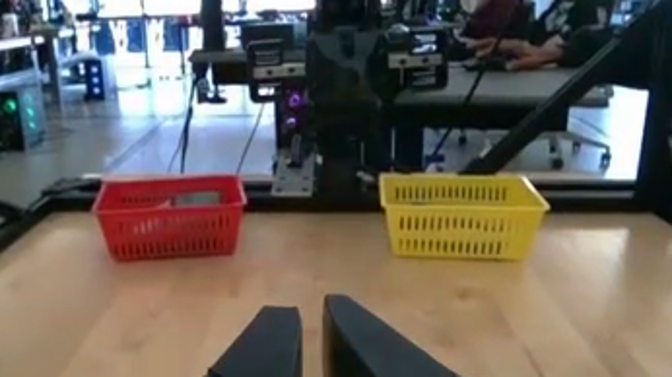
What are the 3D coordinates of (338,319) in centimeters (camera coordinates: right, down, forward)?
(0.0, 2.0, 9.4)

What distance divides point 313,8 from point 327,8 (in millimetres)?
17

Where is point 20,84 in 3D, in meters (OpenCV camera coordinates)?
(-2.403, -0.798, 4.529)

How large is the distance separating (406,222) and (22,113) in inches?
181.39

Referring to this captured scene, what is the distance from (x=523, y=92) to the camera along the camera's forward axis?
4.013 feet

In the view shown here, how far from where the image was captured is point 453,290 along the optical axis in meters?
0.567

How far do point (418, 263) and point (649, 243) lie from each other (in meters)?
0.245

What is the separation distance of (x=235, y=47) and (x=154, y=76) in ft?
12.335

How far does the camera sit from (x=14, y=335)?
0.468 metres

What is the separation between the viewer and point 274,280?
0.577 meters

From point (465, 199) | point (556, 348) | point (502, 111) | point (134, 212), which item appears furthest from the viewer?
point (502, 111)

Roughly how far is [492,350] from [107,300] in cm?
31.9

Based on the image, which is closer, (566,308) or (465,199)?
(566,308)

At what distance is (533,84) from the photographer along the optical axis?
1.294 metres

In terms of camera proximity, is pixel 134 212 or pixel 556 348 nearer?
pixel 556 348

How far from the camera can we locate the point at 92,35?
4.739 meters

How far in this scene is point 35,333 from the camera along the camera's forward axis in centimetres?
47.2

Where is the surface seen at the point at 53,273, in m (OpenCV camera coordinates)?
(-0.278, 0.083, 0.585)

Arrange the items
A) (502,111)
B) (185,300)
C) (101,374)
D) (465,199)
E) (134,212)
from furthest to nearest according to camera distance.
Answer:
(502,111) > (465,199) > (134,212) > (185,300) > (101,374)

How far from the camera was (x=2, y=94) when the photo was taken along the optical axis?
448.6 centimetres

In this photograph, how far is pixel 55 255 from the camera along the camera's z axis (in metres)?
0.629

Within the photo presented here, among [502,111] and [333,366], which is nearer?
[333,366]

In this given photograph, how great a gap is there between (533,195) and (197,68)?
0.871 metres
